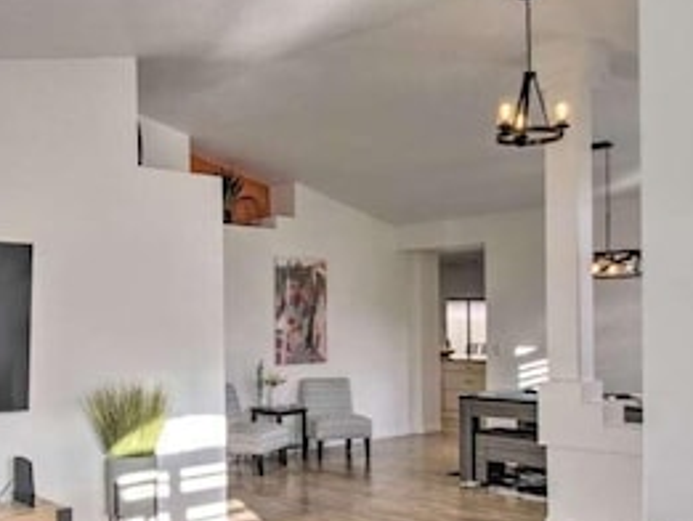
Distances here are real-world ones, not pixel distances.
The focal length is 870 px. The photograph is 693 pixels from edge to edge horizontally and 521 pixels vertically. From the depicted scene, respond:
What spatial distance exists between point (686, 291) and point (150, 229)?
3076 millimetres

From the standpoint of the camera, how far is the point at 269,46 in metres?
5.56

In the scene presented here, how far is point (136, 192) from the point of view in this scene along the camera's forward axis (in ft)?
17.5

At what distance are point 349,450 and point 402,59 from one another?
3876mm

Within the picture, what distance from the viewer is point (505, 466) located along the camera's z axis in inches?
299

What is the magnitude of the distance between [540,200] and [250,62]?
444 cm

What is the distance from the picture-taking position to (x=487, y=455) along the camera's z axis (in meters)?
7.41

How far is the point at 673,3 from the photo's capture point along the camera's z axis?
149 inches

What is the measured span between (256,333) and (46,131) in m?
4.37

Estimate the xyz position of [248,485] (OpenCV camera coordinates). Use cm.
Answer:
(-86, 192, 741)

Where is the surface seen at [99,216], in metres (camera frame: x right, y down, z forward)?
(-1.50, -0.27, 5.14)

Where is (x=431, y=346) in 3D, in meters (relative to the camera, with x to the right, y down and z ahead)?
(0.98, 1.06, 10.95)

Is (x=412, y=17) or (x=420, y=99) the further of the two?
(x=420, y=99)

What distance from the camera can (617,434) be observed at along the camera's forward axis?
230 inches

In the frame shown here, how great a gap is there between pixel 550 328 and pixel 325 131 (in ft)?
8.94

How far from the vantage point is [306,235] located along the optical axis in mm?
9485

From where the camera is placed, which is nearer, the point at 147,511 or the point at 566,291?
the point at 147,511

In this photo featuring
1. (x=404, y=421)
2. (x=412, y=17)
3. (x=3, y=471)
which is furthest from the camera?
(x=404, y=421)

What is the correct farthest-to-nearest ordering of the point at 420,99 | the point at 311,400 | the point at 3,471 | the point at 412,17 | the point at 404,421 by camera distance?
the point at 404,421
the point at 311,400
the point at 420,99
the point at 412,17
the point at 3,471

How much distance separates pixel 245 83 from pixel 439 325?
5448 millimetres

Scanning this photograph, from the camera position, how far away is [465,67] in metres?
6.36

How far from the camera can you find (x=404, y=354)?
34.8 ft

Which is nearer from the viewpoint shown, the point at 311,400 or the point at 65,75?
the point at 65,75
